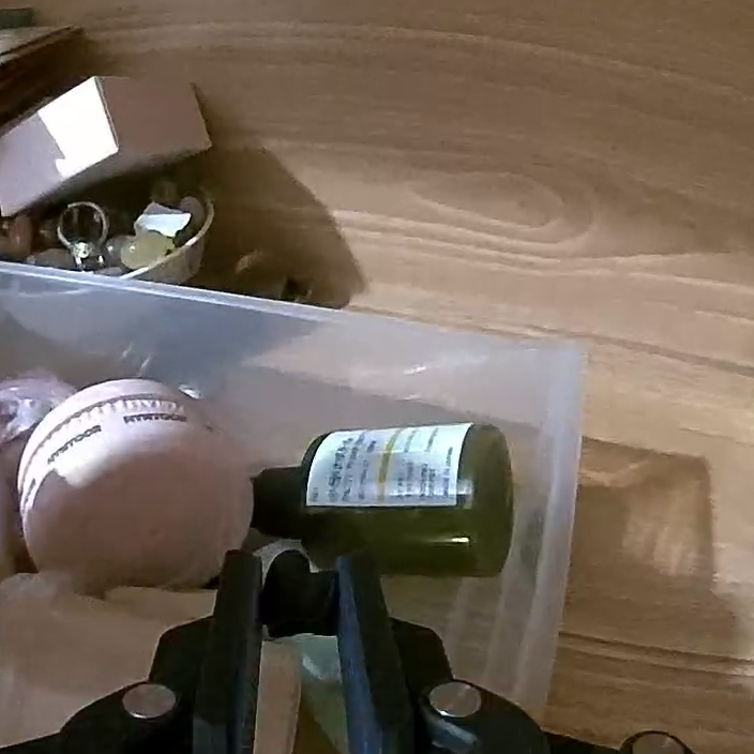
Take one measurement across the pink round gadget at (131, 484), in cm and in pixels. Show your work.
Physical span ≈ 5.9 cm
Edge pixels: (20, 490), (250, 479)
Apparent span = √((250 - 20)² + (490 - 479)²) = 230 px
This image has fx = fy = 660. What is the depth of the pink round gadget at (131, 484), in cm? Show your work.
Distance = focal length · physical span / apparent span = 660 · 5.9 / 230 = 16.9 cm
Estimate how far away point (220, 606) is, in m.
0.10
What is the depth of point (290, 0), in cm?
23.7
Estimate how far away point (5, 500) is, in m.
0.16
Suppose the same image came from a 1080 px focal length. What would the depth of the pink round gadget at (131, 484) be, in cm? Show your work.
Distance = focal length · physical span / apparent span = 1080 · 5.9 / 230 = 27.7 cm
